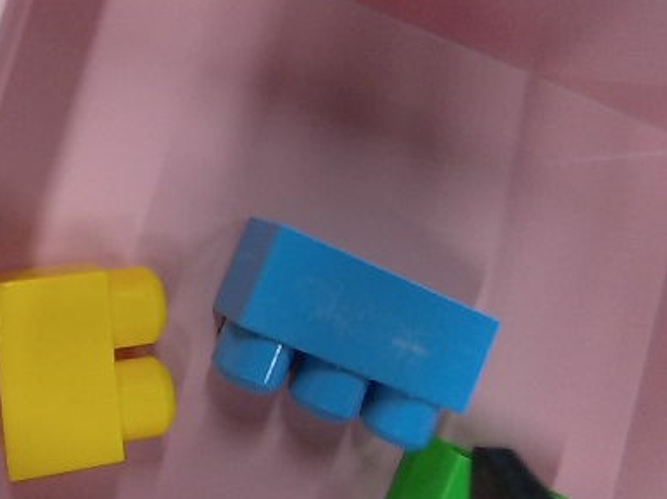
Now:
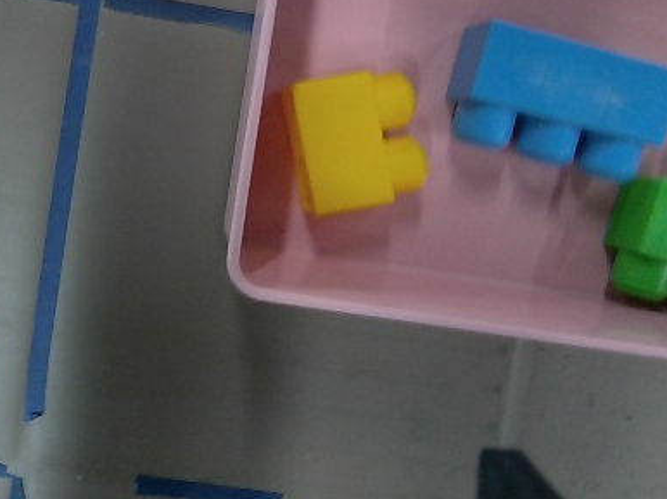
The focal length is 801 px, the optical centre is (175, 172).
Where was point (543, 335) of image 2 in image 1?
out of view
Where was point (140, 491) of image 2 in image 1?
out of view
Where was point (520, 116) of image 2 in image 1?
[299, 354]
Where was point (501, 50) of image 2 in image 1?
[286, 267]
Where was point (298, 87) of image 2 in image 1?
[0, 285]
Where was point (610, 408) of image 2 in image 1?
out of view
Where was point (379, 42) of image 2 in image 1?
[137, 220]
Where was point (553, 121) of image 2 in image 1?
[338, 367]
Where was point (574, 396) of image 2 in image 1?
out of view
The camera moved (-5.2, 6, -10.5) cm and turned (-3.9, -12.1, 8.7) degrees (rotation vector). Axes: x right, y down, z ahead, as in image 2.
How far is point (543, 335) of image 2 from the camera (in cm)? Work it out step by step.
Match in image 1: out of view, so can't triangulate
Depth by eye: about 30.2 cm
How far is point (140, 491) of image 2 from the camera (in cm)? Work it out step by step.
Match in image 1: out of view, so can't triangulate
Depth by eye: about 40.1 cm
